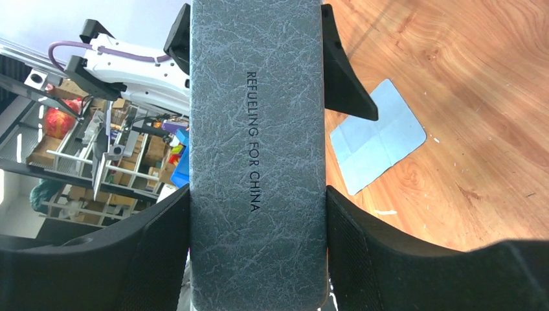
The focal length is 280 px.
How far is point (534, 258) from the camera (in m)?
0.033
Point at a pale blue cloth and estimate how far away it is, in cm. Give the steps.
Location: (372, 144)
Opposite edges: (338, 161), (408, 108)
Size in the image = √((408 − 338)² + (161 − 108)²) = 88 px
Physical size ≈ 13.4 cm
Distance from the camera = focal length × physical size / size in the image = 280 × 13.4 / 88 = 42.6 cm
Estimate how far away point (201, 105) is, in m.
0.130
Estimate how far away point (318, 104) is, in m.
0.134
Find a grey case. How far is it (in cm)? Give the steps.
Location: (259, 259)
Opposite edges: (190, 156), (324, 154)
Size in the image = √((324 − 190)² + (156 − 154)²) = 134 px
Physical size ≈ 6.3 cm
Distance from the camera = focal length × physical size / size in the image = 280 × 6.3 / 134 = 13.2 cm
